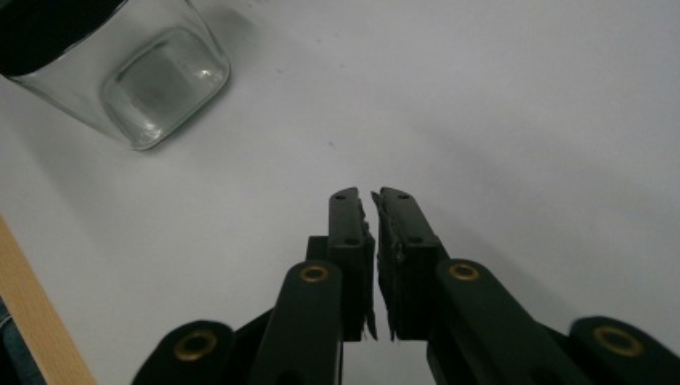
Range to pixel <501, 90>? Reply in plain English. Along the camera's viewing axis, pixel <501, 90> is 6.5 inches out.
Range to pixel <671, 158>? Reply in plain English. Along the camera's viewing axis, pixel <671, 158> is 5.6 inches out.
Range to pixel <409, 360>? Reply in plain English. Along the camera's viewing axis, pixel <409, 360> is 5.3 inches out.
